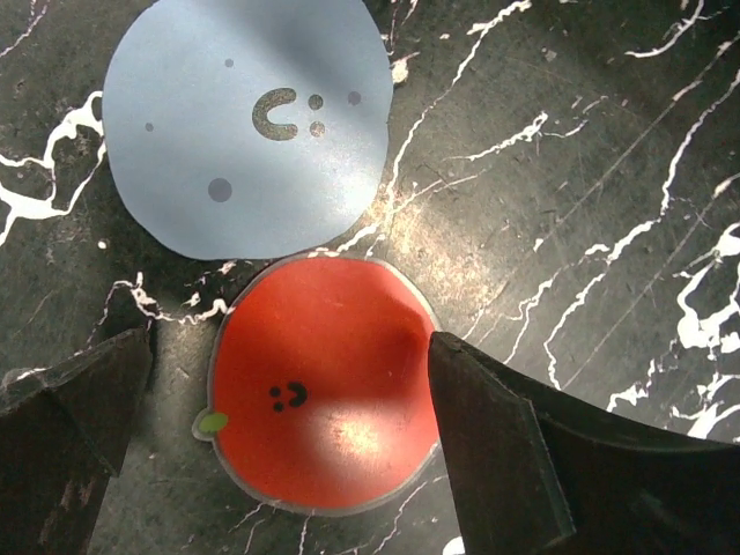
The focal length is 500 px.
Input: What's the left-right separation from the fingertips to the blue-grey coaster @ column 246, row 97? (in metres)
Output: 0.010 m left
Input: Left or right: where is the orange coaster @ column 318, row 419 relative to the jaws?
Output: right
Input: What is the distance between the camera and the blue-grey coaster @ column 246, row 97? (in metres)
Output: 0.145 m
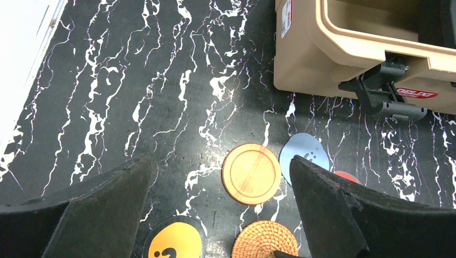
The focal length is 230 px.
Input: What's the left-right separation from the fingertips to the wooden coaster @ column 250, row 169? (in metres)
Output: 0.042 m right
Input: Left or right: where is the orange black-marked coaster @ column 176, row 240 relative to the jaws?
Output: left
Input: What is the distance between the camera and the orange black-marked coaster @ column 176, row 240? (in metres)
Output: 0.312 m
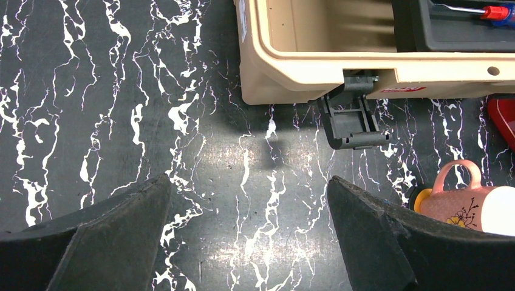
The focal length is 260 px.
Input: What's the left-right separation from the fingertips to the flowered pink cup? (in metres)
Output: 0.265 m right
Input: Left or right: where is the handle @ column 474, row 184 relative to the jaws?
Output: right
Input: What is the distance between the camera and the handle @ column 474, row 184? (in metres)
Output: 0.325 m
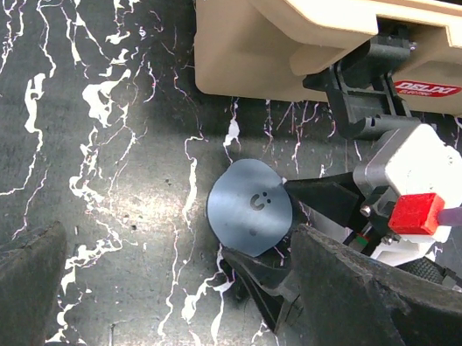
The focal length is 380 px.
Input: What's the left-right separation from the fingertips to the blue-grey coaster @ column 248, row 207? (in metres)
Output: 0.062 m right
Input: What is the distance between the camera and the blue-grey coaster? (in metres)
Output: 0.347 m
